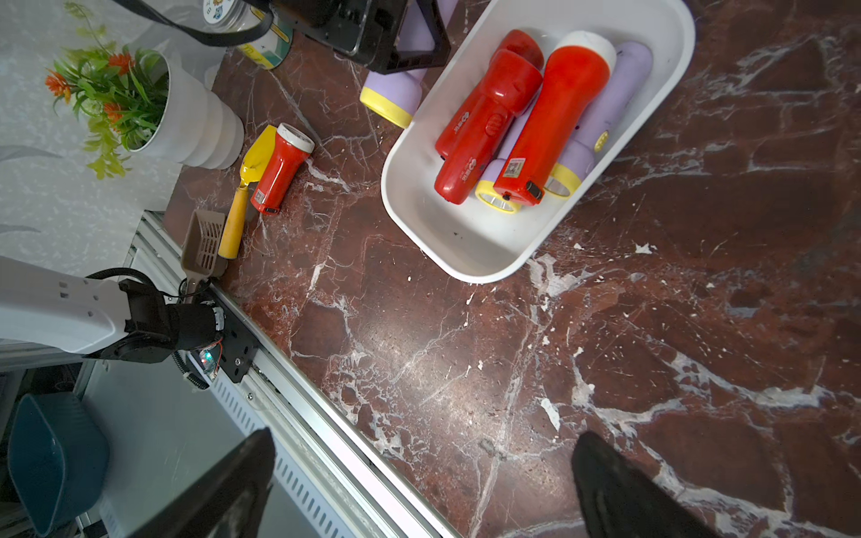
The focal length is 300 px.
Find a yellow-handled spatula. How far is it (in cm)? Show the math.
Position in the image: (258, 154)
Edge pixels: (222, 257), (268, 125)
Size in the image = sqrt((268 - 222)^2 + (257 - 125)^2) = 140 px
Actual size ≈ 20.0 cm
Depth = focal length * actual size / size in the image = 300 * 20.0 / 140 = 42.9 cm
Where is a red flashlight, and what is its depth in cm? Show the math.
Position in the image: (294, 146)
Edge pixels: (257, 209), (299, 131)
Size in the image = sqrt((299 - 257)^2 + (209 - 131)^2) = 89 px
Actual size ≈ 11.8 cm
Depth = focal length * actual size / size in the image = 300 * 11.8 / 89 = 39.8 cm
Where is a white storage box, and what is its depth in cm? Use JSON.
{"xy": [480, 241], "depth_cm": 32.0}
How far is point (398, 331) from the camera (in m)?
0.353
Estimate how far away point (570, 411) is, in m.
0.275
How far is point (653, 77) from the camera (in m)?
0.246
